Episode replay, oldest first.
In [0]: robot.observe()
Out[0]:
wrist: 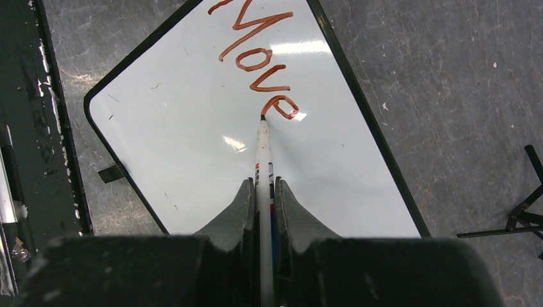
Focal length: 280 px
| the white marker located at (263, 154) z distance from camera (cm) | 15.6 |
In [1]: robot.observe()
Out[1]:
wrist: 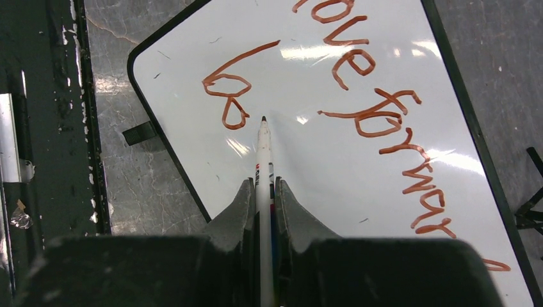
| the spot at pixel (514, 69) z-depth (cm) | 44.1 |
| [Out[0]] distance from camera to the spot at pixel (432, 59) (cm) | 37.2 |
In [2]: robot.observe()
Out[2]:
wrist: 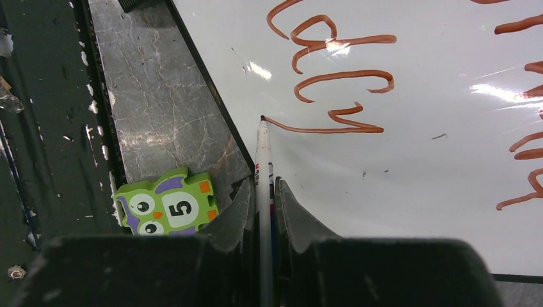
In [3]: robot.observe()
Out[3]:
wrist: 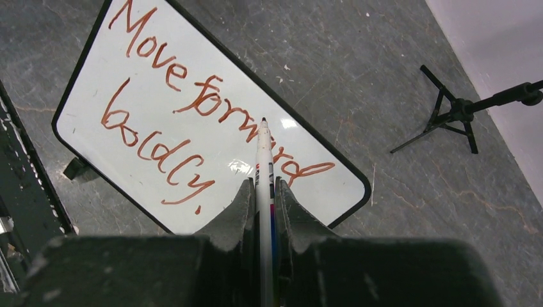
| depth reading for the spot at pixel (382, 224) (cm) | 43.1 |
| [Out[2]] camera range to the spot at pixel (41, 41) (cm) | 17.9 |
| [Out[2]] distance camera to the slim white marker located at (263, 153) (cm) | 15.5 |
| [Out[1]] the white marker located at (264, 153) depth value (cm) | 15.5 |
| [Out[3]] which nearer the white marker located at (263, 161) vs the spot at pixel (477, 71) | white marker located at (263, 161) |
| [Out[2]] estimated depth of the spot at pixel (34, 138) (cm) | 19.2 |
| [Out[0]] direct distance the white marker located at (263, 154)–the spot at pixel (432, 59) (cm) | 33.7 |
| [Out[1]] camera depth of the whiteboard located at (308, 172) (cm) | 20.3 |
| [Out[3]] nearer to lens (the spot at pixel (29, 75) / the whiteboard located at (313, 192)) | whiteboard located at (313, 192) |
